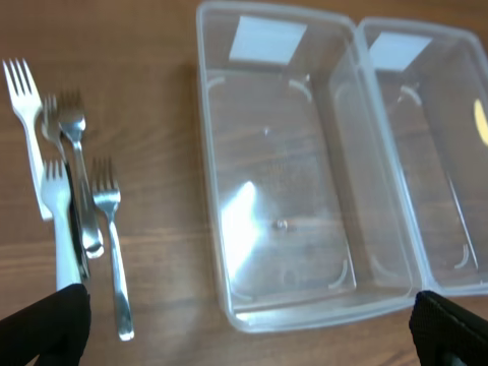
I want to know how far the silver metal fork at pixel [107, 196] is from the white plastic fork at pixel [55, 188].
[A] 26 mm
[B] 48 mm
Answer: B
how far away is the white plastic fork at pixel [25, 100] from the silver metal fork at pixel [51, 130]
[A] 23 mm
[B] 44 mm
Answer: B
